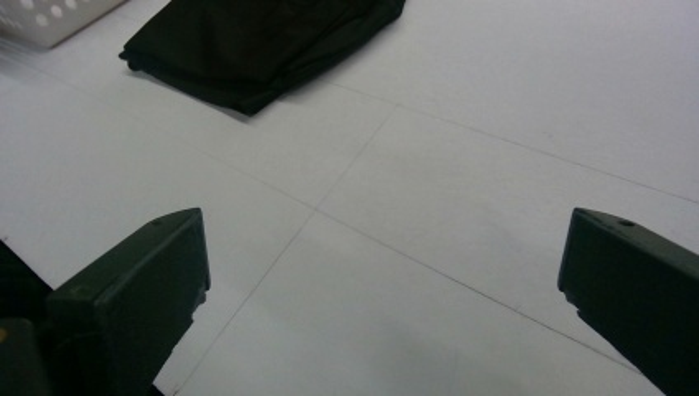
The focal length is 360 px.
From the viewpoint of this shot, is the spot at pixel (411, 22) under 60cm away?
Yes.
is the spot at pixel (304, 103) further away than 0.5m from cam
No.
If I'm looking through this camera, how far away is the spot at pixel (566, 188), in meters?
0.183m or so.
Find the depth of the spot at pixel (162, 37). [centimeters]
Somewhere near 27.8cm.
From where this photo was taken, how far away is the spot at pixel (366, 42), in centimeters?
27.5cm.
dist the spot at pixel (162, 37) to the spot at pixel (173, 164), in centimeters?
Straight line: 12.0cm.
